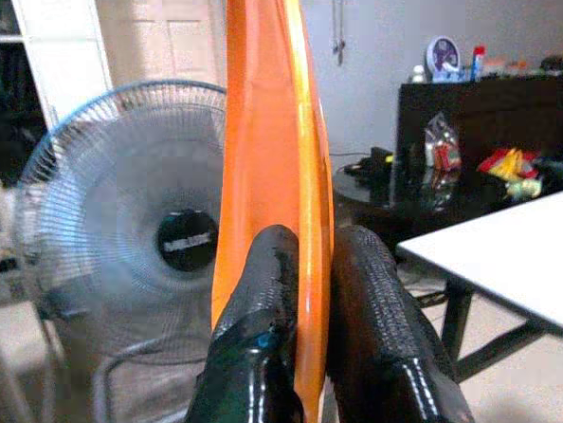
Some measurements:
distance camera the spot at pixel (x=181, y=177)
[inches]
21.1 inches
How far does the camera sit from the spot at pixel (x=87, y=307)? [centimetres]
50.7 centimetres
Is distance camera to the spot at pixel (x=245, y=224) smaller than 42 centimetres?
yes
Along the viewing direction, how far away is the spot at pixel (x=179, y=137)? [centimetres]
53.9 centimetres
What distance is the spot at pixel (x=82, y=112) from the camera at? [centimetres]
50.7 centimetres
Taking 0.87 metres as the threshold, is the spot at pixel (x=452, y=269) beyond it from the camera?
no
